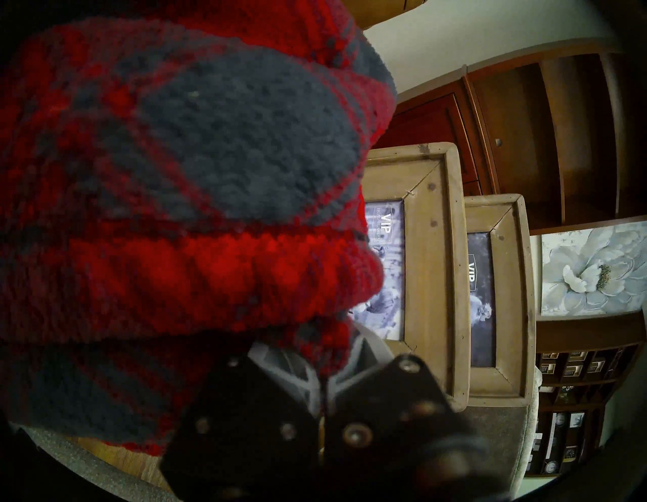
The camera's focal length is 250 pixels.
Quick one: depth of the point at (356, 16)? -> 43.4 centimeters, roughly.
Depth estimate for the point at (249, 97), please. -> Somewhere near 6.6 centimeters.
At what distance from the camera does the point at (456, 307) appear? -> I'd say 24.1 centimeters.
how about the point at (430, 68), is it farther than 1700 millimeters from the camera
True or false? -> False.
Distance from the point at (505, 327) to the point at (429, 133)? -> The distance is about 95.2 centimeters.
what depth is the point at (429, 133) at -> Looks like 106.0 centimeters.
